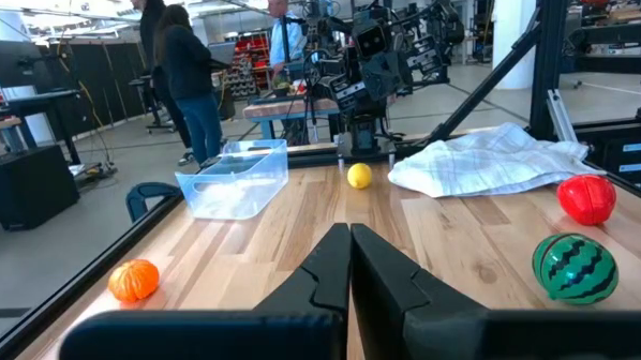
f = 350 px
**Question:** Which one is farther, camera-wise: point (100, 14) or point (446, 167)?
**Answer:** It would be point (100, 14).

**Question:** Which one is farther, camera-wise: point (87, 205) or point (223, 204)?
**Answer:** It would be point (87, 205).

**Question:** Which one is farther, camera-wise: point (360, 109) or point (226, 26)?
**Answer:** It would be point (226, 26).

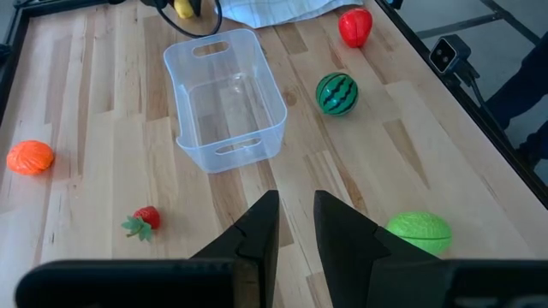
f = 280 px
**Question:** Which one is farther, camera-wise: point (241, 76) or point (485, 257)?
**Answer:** It would be point (241, 76).

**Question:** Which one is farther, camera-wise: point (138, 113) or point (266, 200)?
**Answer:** It would be point (138, 113).

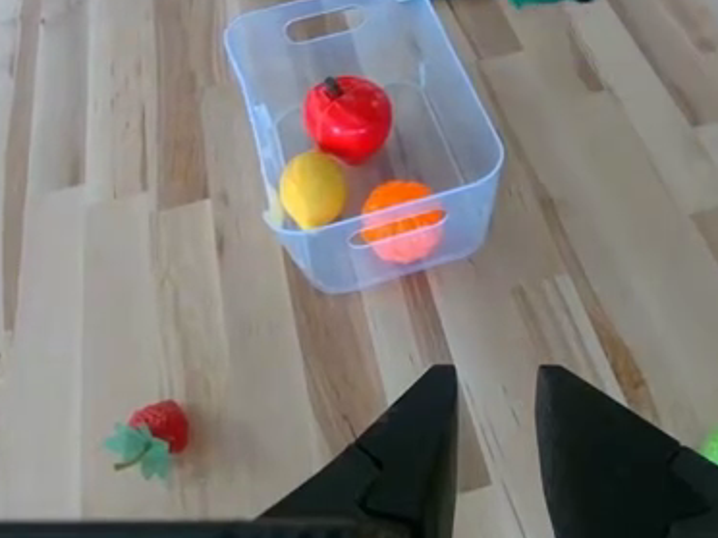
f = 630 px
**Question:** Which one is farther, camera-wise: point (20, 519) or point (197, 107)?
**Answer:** It would be point (197, 107).

